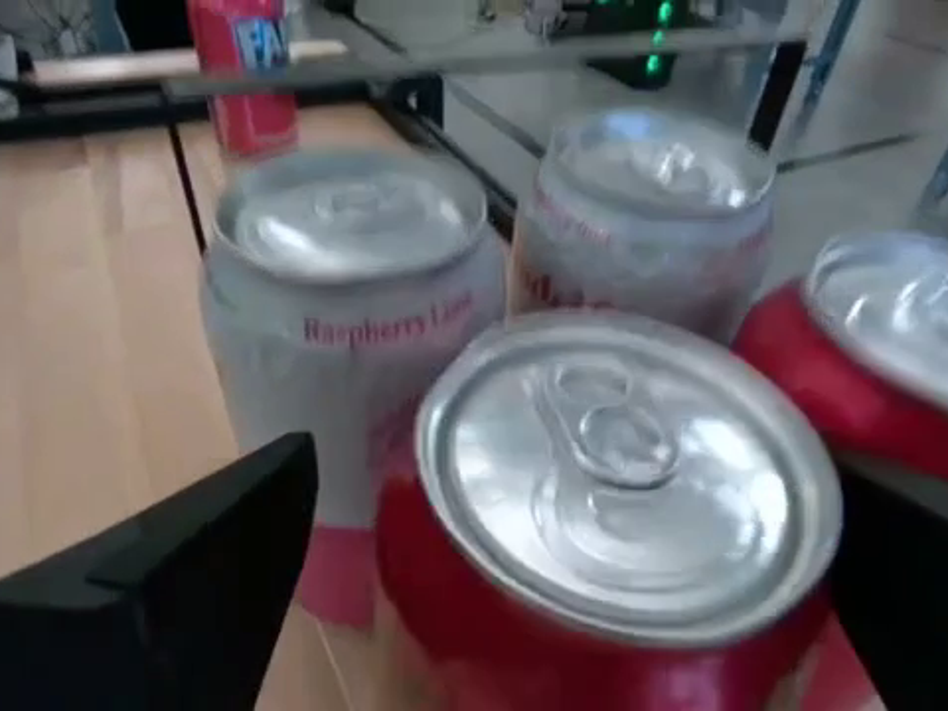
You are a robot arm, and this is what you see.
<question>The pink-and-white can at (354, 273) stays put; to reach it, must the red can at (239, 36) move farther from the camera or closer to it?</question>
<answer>Closer</answer>
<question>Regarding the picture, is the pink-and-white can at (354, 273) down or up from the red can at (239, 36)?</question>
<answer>Down</answer>
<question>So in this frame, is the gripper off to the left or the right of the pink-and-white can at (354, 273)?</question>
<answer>Right</answer>
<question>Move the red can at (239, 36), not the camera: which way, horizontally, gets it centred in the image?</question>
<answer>Right</answer>
